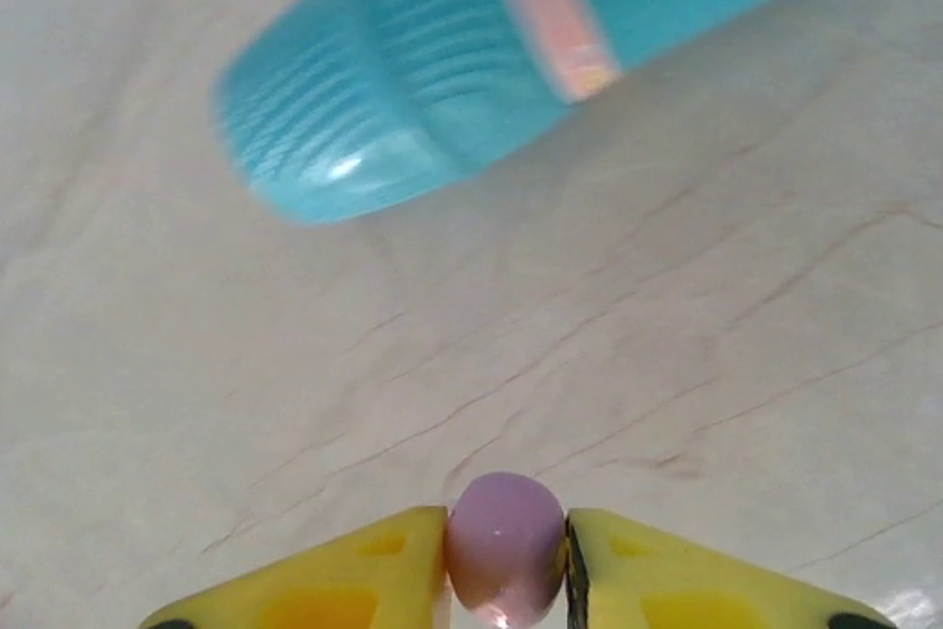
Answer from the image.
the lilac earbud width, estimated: 1.3 centimeters
